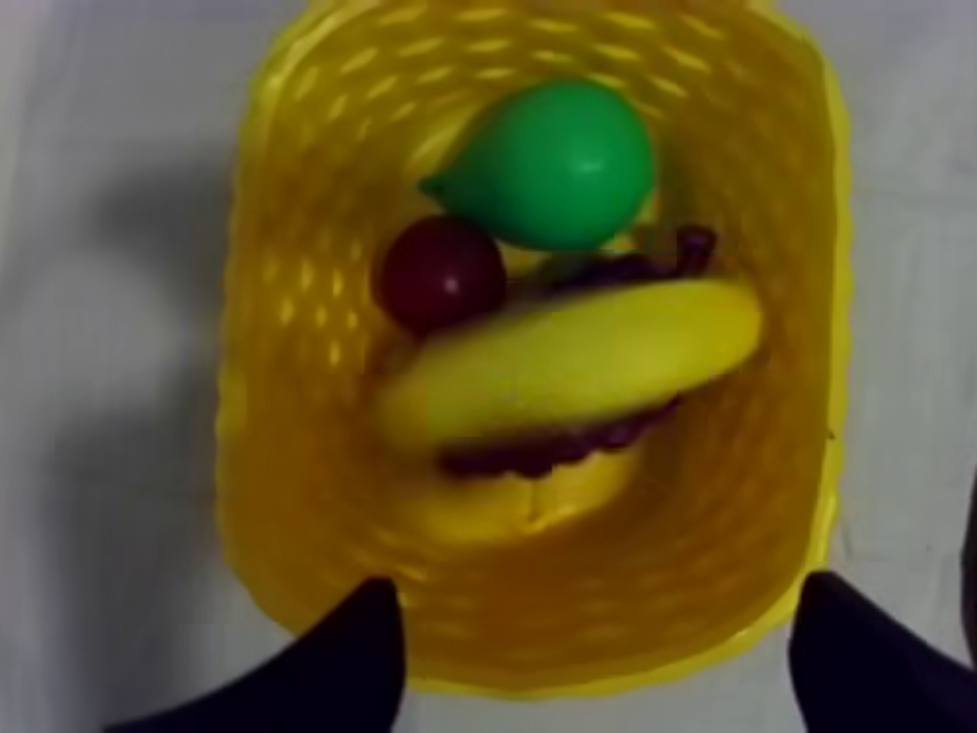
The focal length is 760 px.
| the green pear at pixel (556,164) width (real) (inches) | 2.8 |
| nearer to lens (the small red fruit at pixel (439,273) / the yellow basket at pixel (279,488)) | yellow basket |
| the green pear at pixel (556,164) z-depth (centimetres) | 26.7 |
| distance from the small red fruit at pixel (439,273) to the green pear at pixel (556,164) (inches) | 2.4 |
